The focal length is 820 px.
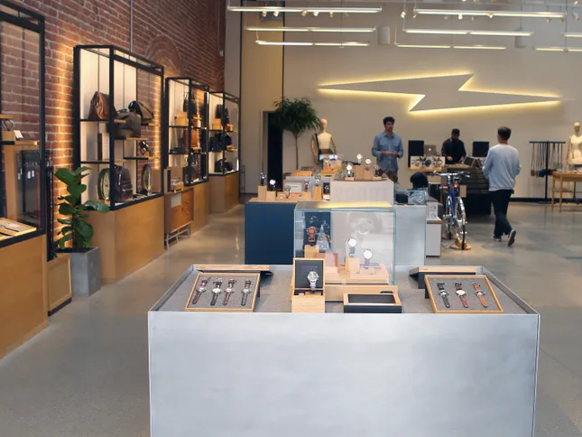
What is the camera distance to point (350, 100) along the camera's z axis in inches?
753

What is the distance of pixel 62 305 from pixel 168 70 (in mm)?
6006

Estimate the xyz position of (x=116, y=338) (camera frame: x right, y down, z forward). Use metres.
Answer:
(-1.31, 0.90, 6.20)

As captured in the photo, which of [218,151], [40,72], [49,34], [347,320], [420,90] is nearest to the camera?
[347,320]

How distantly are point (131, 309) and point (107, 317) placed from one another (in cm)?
33

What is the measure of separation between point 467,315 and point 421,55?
53.5 ft

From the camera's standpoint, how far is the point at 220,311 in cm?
328

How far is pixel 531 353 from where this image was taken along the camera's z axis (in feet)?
10.5

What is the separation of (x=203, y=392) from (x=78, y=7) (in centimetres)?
614

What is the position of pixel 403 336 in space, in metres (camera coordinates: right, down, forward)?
(0.45, 0.47, 3.22)

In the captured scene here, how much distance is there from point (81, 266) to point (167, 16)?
19.3ft

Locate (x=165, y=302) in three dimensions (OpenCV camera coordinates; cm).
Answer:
(-53, 35, 346)

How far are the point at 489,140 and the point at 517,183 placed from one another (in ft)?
3.96

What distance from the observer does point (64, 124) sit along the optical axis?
26.3ft

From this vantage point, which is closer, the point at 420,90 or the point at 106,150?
the point at 106,150

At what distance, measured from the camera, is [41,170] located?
21.4 ft

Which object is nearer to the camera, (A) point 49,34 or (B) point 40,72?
(B) point 40,72

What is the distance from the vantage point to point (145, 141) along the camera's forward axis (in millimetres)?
9871

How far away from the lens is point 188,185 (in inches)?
490

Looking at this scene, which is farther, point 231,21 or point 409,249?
point 231,21

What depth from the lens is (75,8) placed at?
8.32 m

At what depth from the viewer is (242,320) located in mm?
3224

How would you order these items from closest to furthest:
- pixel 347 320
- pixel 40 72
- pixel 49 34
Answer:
pixel 347 320
pixel 40 72
pixel 49 34
